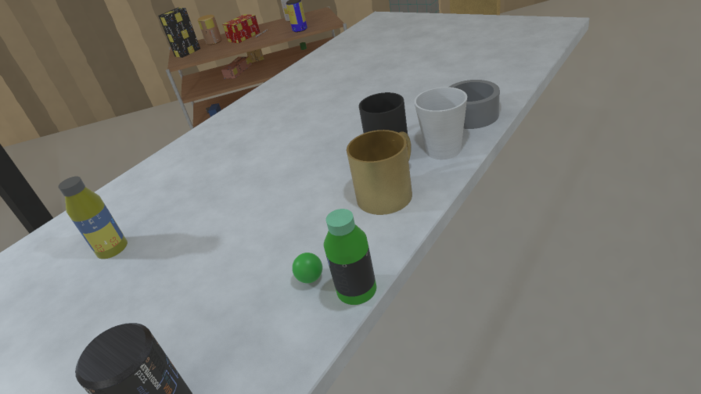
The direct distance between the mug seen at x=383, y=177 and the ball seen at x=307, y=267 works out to 16.4 cm.
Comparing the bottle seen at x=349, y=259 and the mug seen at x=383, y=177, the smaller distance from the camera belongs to the bottle.
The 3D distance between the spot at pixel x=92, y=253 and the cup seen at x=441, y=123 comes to 57.1 cm.
